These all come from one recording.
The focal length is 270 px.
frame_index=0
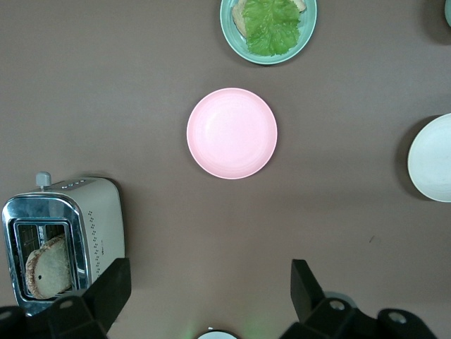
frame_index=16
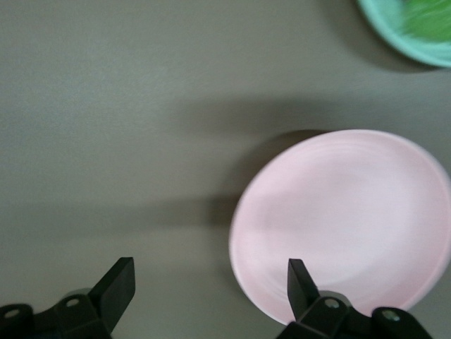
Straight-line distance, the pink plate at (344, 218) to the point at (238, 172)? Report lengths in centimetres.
Measured in 3D, the distance from the pink plate at (344, 218) to the point at (238, 172) is 11.3 cm.
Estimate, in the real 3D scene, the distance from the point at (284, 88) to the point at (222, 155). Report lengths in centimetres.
A string stretched from the point at (284, 88) to the point at (222, 155) would measure 7.8 cm.
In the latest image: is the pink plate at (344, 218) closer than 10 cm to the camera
no
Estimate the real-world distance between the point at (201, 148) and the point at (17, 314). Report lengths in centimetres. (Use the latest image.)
The point at (17, 314) lies at a distance from the point at (201, 148) of about 16.8 cm.
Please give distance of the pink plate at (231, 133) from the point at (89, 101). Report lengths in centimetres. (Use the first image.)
The distance of the pink plate at (231, 133) from the point at (89, 101) is about 33.4 cm.
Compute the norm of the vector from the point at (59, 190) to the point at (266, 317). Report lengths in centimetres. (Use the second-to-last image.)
The actual distance between the point at (59, 190) and the point at (266, 317) is close to 56.6 cm.
